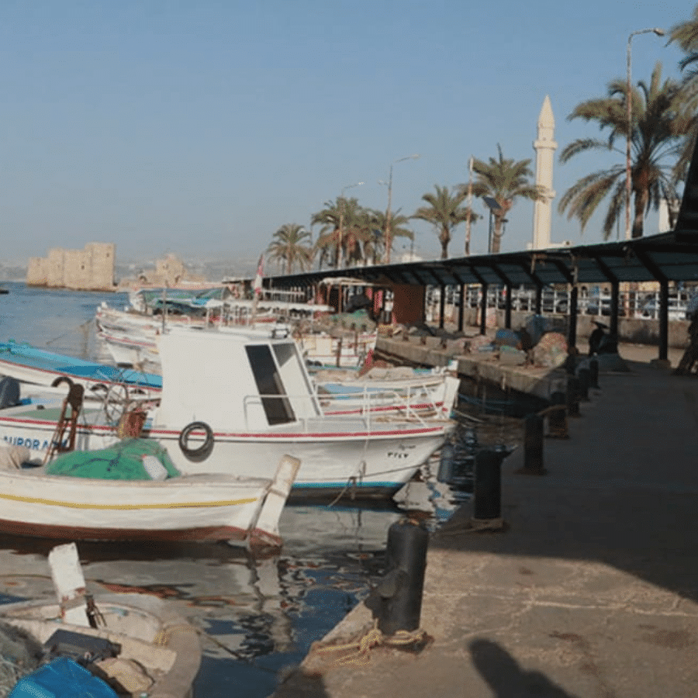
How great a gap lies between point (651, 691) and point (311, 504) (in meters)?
10.3

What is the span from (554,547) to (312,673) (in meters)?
3.82

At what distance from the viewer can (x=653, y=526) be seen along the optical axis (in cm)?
1080

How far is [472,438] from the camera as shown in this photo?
996 inches

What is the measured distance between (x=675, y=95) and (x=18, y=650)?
118 feet

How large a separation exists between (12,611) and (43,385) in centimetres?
1891

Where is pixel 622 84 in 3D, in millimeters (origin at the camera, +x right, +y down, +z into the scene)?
(11651, -11288, 43938)

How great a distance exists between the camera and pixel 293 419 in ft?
54.4

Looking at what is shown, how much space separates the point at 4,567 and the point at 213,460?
12.7ft

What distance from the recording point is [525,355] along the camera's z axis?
111 ft

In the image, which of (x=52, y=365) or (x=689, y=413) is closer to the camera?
(x=689, y=413)

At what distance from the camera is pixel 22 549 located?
13320 millimetres

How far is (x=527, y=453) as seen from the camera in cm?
1406

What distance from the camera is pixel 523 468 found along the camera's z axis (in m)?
14.1

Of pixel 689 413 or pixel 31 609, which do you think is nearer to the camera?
pixel 31 609

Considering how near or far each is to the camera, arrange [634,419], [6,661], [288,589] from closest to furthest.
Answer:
[6,661], [288,589], [634,419]

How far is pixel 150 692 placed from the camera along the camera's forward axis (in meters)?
5.54

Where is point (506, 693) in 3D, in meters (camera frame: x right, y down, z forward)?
(0.96, 2.11, 6.31)

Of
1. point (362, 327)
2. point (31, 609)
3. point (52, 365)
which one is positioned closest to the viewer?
point (31, 609)

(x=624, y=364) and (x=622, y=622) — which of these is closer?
(x=622, y=622)

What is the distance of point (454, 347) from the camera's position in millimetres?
39875

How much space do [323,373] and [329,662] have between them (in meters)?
22.6

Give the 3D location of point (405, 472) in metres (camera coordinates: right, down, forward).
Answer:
(0.91, 2.01, 16.73)
